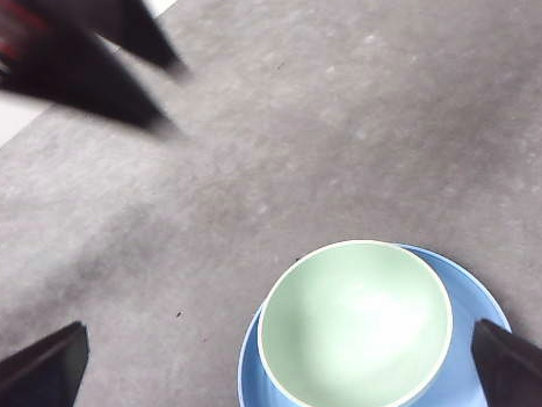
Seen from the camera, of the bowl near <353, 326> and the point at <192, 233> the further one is the point at <192, 233>.
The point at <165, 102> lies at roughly 734 mm from the camera.
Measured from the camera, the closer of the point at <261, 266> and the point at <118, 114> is the point at <118, 114>.
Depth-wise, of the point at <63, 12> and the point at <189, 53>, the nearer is the point at <63, 12>.
